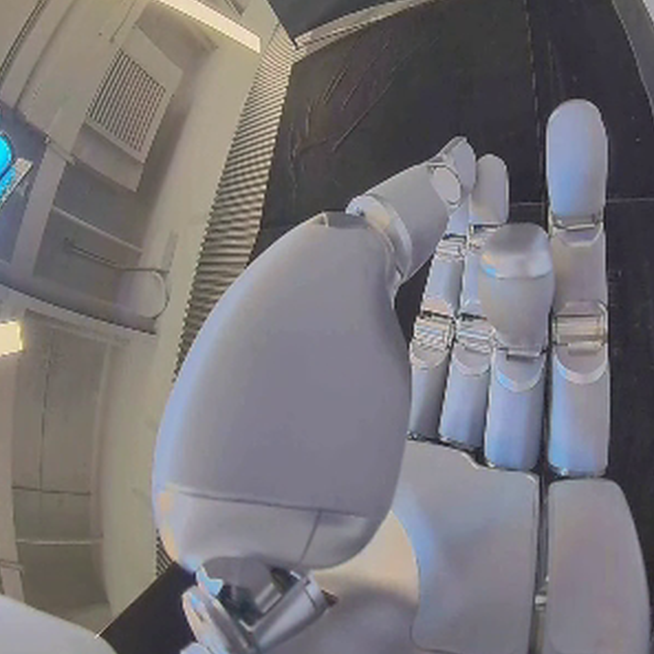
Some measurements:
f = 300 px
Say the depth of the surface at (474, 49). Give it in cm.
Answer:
~65.2 centimetres
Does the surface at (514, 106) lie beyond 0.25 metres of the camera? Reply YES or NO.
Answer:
YES
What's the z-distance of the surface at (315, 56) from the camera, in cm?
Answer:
~109.9 centimetres
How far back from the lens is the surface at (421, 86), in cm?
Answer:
~75.2 centimetres
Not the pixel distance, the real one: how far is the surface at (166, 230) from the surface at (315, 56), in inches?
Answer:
~46.3 inches
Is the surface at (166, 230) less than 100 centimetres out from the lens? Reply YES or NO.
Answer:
NO
